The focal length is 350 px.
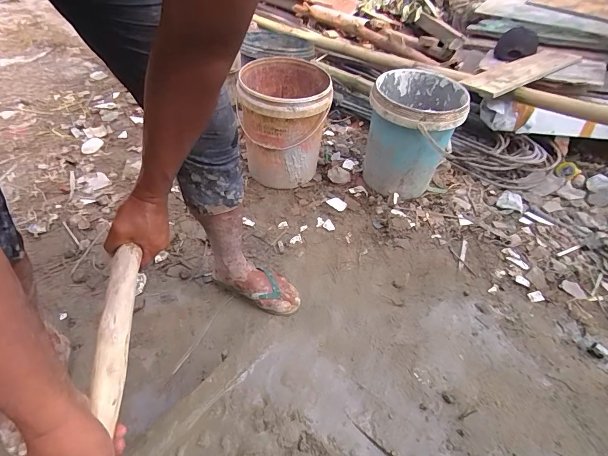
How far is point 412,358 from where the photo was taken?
832mm

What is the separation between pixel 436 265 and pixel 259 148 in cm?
69.1

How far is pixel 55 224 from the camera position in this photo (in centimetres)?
109.5

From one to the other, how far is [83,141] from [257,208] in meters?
0.82

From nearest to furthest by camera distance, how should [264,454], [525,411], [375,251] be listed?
[264,454]
[525,411]
[375,251]

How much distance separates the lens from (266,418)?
0.59m

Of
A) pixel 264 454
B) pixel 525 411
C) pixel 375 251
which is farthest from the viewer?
pixel 375 251

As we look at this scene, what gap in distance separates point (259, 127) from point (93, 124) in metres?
0.90

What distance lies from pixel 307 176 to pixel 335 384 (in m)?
0.82

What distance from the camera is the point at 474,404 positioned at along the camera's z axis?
2.474 ft

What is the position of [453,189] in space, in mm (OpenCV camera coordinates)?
(569, -148, 1330)

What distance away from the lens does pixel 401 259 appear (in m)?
1.06

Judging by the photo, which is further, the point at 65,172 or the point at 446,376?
the point at 65,172

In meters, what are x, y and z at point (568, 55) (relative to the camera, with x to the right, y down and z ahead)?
(1.211, -0.789, 1.610)

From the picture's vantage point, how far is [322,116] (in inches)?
45.21

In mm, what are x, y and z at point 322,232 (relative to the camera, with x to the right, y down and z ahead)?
(61, 15, 1156)

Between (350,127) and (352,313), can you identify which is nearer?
(352,313)

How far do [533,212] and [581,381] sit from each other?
627mm

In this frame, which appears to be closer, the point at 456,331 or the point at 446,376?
the point at 446,376

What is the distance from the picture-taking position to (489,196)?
1.31 m

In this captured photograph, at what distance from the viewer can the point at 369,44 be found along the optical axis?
7.179 feet

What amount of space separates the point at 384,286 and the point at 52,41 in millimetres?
2476

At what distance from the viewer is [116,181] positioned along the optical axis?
1282 mm
